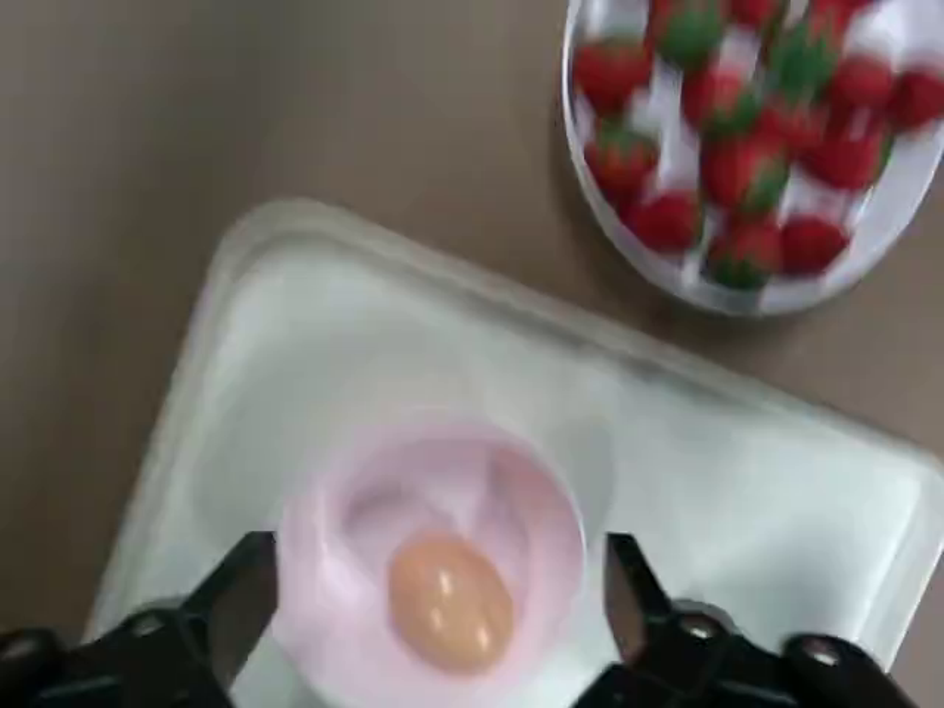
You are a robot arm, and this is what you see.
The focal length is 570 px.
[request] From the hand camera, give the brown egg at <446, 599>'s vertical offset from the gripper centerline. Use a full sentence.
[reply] On the wrist cam picture, the brown egg at <446, 599> is away from where the fingers aim, vertically, by 5.2 cm down.
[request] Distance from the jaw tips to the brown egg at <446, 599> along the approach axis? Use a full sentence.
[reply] The fingertips would draw level with the brown egg at <446, 599> after a forward move of 6.4 cm.
